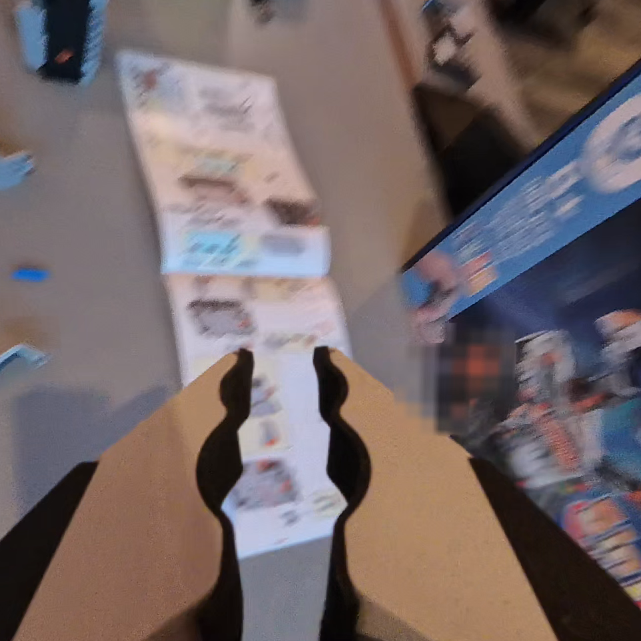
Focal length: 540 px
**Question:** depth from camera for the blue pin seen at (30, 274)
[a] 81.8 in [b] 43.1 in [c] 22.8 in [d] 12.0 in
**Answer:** [d] 12.0 in

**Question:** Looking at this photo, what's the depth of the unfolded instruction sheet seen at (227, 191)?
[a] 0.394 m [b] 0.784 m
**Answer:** [a] 0.394 m

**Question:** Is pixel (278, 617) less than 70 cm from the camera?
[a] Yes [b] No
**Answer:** [a] Yes

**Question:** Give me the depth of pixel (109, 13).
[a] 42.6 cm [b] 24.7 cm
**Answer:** [a] 42.6 cm

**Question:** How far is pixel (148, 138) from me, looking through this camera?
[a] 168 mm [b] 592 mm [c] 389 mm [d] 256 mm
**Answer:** [c] 389 mm

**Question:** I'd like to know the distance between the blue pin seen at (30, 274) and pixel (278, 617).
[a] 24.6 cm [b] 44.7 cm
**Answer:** [a] 24.6 cm

